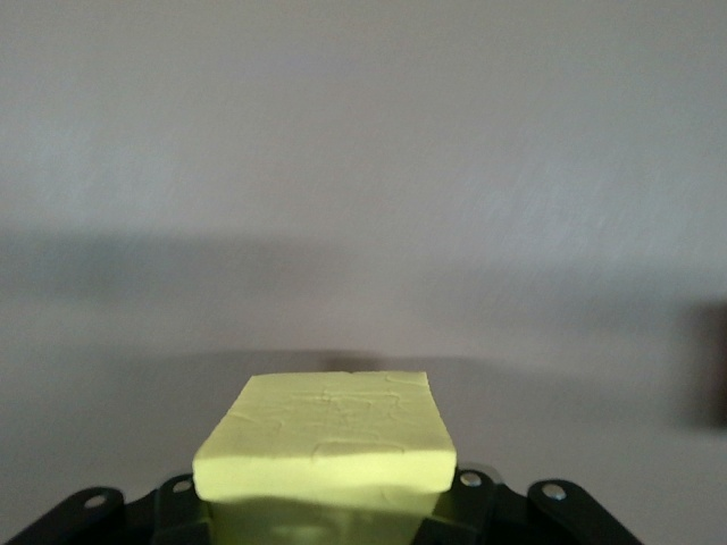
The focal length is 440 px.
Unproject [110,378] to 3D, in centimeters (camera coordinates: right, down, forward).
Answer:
(-12.1, 4.9, 20.6)

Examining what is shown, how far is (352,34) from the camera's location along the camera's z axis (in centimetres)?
19.5

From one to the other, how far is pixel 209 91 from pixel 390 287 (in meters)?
0.121

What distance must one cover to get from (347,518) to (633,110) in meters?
0.208

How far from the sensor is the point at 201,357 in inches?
8.11

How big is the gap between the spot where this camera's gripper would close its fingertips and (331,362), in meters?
0.047

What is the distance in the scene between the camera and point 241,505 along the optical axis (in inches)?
4.15

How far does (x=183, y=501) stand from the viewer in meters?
0.107

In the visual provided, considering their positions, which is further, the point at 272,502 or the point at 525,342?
the point at 525,342

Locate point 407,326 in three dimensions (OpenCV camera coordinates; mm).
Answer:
(19, 24, 206)

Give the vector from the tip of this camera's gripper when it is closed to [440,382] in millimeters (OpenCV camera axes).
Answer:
(46, -9, 45)

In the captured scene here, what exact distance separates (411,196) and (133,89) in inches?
5.29

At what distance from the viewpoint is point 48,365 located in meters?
0.206

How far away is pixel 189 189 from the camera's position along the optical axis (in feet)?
0.655

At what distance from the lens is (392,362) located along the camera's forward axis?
20.8 cm

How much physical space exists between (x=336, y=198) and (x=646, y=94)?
15.0 centimetres

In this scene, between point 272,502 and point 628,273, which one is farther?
point 628,273

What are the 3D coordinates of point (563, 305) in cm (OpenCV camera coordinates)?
(9.3, 1.5, 20.7)

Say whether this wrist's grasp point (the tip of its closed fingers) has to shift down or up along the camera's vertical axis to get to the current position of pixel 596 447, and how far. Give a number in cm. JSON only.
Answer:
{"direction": "down", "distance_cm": 2.5}

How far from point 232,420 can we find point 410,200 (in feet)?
0.407

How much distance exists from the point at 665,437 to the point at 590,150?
14.4 cm

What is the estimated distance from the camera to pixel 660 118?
0.657 ft

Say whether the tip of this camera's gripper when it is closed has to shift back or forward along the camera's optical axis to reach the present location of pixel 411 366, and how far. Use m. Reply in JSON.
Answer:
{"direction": "forward", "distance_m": 0.044}

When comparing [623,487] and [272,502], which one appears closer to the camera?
[272,502]

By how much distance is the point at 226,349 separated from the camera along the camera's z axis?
0.206 meters
